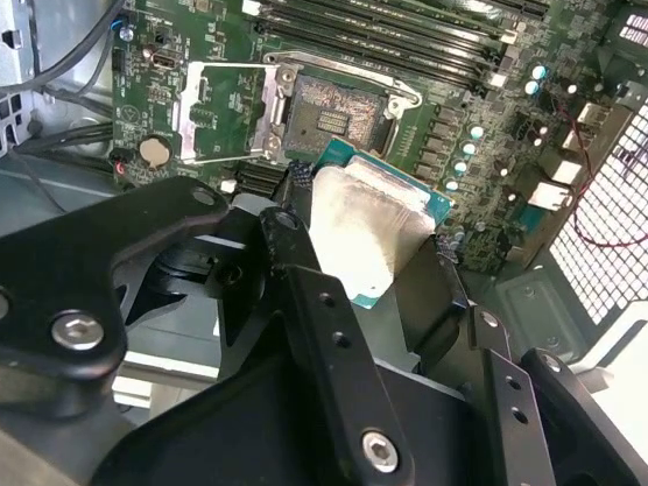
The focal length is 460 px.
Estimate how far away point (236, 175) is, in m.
0.315
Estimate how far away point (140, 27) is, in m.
0.274
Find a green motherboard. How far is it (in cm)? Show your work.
Position in the image: (446, 75)
Edges: (115, 123), (567, 123)
Span in the image = 567 − 115 = 452 px
Actual span ≈ 29.8 cm
Distance = focal length × actual span / span in the image = 460 × 29.8 / 452 = 30.3 cm
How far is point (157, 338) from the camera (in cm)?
23.6
